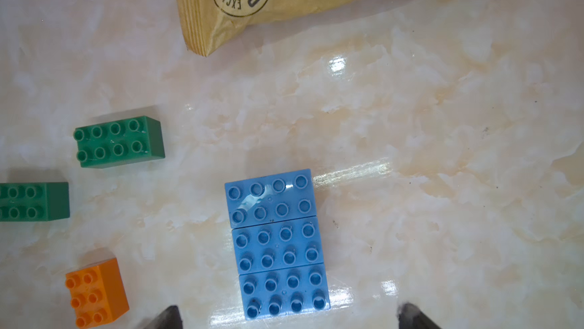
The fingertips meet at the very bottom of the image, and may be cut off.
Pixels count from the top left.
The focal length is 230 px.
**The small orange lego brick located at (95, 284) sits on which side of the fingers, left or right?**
Left.

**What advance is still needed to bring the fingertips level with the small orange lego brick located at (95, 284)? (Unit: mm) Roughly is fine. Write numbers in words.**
Seventy-seven millimetres.

